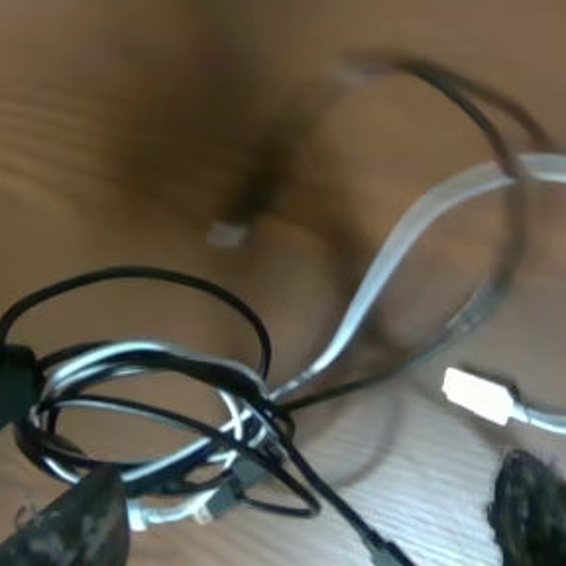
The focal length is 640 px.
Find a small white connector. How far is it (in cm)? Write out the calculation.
Location: (482, 396)
Edge pixels: (443, 381), (525, 414)
Span in the image = √((525 − 443)² + (414 − 381)²) = 88 px
Real span ≈ 3.5 cm
Distance = focal length × real span ÷ span in the image = 640 × 3.5 ÷ 88 = 25.5 cm
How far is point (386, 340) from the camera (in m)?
0.287
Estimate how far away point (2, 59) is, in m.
0.424
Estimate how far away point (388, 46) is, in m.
0.286
